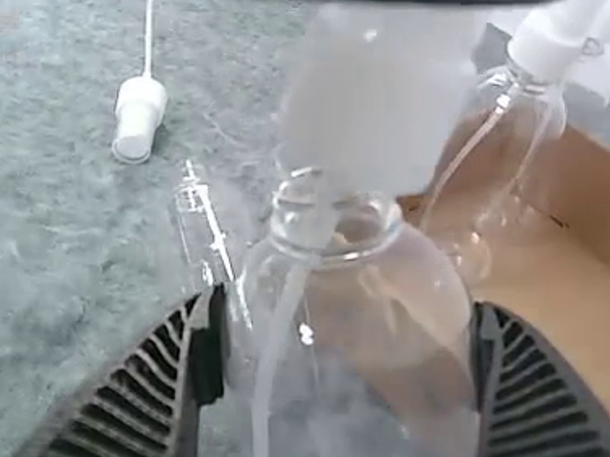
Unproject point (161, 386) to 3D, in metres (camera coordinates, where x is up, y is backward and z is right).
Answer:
(-0.022, -0.107, -0.020)

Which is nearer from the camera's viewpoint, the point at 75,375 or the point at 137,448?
the point at 137,448

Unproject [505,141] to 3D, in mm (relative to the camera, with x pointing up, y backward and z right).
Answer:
(34, -280, 78)

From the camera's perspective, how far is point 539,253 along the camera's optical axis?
13.73 inches

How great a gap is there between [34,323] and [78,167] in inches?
3.41

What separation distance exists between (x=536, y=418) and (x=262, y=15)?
0.41 m

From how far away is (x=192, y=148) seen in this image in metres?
0.36

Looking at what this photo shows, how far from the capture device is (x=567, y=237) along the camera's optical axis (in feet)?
1.18

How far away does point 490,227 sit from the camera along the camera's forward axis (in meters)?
0.35

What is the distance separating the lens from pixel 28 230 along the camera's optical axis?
30.6 centimetres

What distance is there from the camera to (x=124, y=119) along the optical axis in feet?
1.13

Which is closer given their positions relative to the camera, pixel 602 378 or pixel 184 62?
pixel 602 378

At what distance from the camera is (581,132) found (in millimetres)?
338

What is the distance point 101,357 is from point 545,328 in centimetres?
18.2

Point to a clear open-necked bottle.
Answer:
(356,410)

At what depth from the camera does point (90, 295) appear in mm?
288

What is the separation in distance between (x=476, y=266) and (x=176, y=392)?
248 millimetres

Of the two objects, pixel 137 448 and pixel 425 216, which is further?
pixel 425 216
